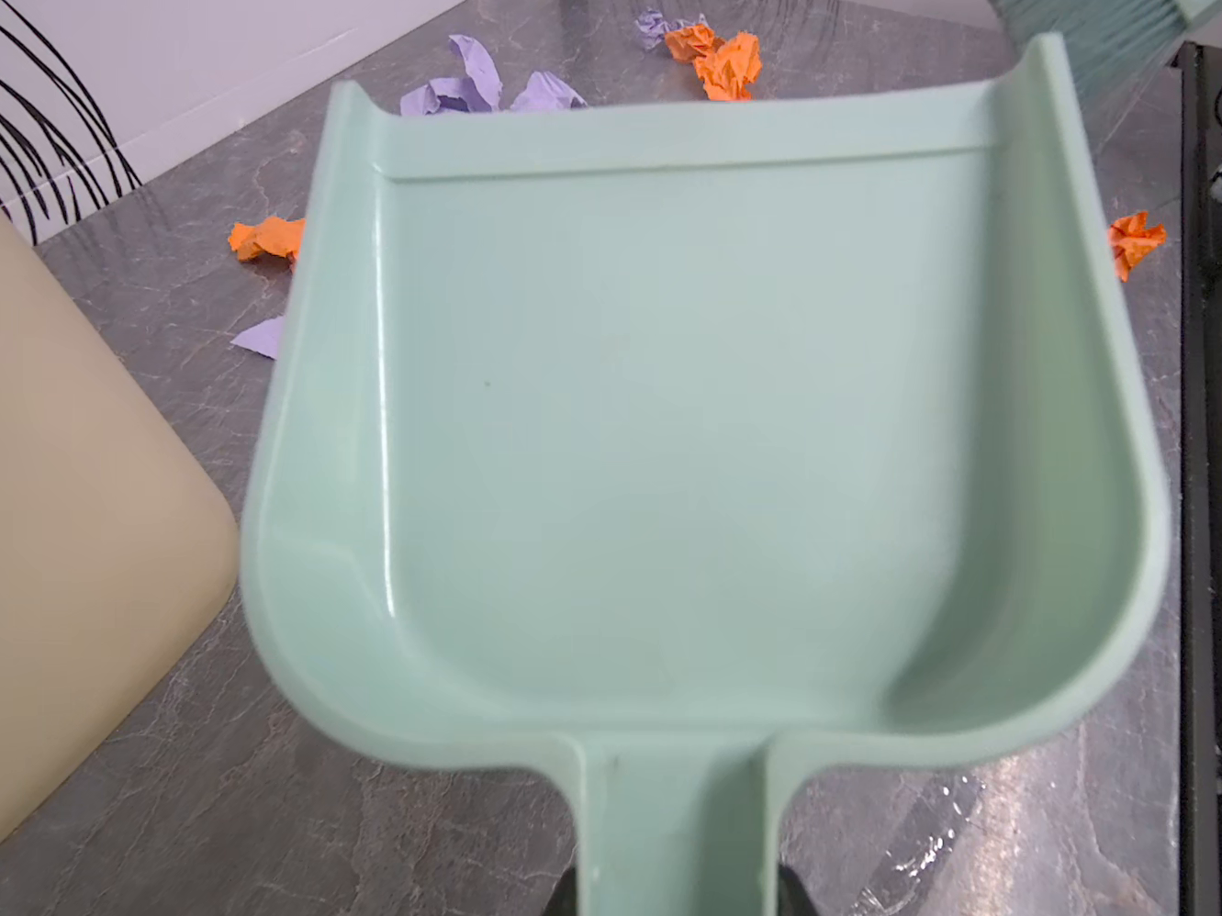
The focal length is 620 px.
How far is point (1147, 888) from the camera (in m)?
0.223
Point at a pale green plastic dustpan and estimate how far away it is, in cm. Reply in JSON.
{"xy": [710, 492], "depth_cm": 11.9}
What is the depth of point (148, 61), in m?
0.469
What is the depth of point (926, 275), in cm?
12.1
